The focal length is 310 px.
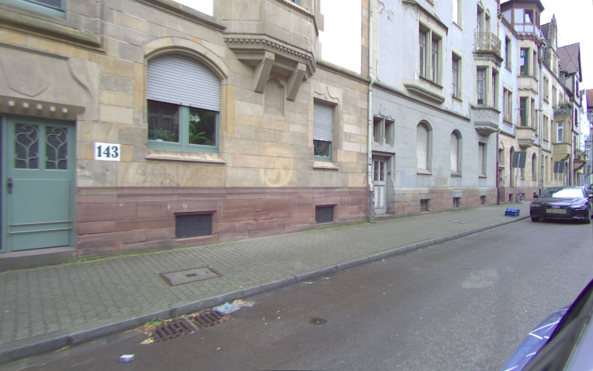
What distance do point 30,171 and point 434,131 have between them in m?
13.8

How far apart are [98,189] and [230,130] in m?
2.85

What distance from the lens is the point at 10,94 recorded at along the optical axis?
4.62 m

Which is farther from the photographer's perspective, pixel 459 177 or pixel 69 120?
pixel 459 177

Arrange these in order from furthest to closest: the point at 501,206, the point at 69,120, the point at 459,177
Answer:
1. the point at 501,206
2. the point at 459,177
3. the point at 69,120

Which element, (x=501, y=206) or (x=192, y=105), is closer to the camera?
(x=192, y=105)

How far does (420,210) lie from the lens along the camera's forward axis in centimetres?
1266

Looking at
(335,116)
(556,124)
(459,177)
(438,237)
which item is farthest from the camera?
(556,124)

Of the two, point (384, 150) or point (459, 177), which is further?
point (459, 177)

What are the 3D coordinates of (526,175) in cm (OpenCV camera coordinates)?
(1821, -48, 2385)

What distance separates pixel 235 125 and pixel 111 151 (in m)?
2.60

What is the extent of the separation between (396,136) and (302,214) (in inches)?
216

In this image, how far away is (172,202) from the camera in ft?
20.0

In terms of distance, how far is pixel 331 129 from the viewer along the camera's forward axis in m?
9.50

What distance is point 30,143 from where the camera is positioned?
196 inches

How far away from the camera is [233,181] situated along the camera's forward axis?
706cm

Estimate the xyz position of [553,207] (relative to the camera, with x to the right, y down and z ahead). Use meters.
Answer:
(10.44, 0.98, 12.25)

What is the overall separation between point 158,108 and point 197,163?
3547mm

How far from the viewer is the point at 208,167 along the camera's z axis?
6641 millimetres

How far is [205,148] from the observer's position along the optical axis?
270 inches

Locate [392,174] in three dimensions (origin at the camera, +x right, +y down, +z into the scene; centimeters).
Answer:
(379, -26, 1162)

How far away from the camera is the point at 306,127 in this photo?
8.54 meters

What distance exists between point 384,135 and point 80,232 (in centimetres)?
938
